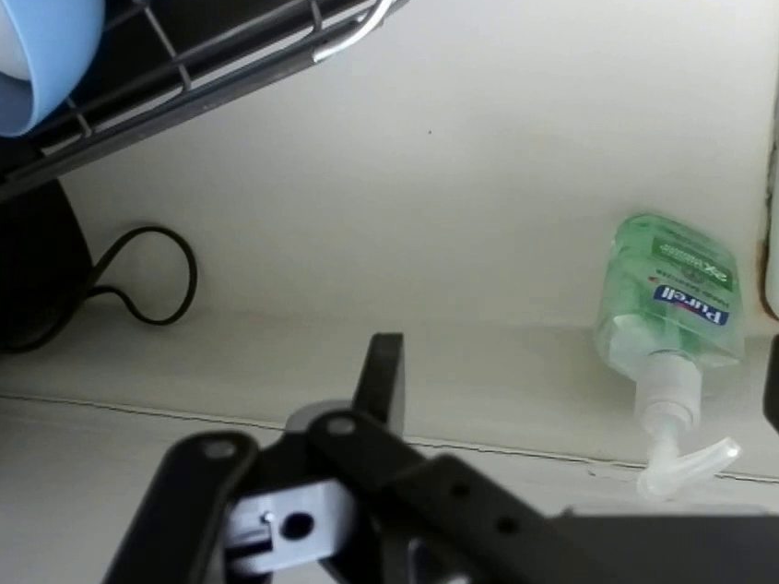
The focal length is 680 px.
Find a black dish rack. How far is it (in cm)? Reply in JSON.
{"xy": [223, 8], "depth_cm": 33.3}
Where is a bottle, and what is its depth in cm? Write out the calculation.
Pixel: (670, 310)
Opposite edges: (601, 357), (741, 357)
Apparent size = 741 - 601 = 140 px
Real size ≈ 6.1 cm
Distance = focal length · real size / apparent size = 680 · 6.1 / 140 = 29.6 cm
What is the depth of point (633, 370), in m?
0.310
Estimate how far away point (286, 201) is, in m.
0.451
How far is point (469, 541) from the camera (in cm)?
8.2
